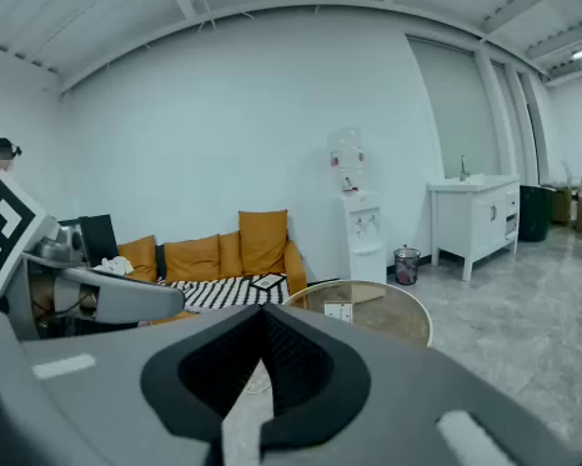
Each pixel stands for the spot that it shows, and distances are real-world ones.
* **distance the point at (345,254) to the point at (425,317):** 0.84 m
* **farther one between the point at (320,166) and the point at (425,317):** The point at (320,166)
* **the point at (205,63) to the point at (320,166) dist:** 1.43 m
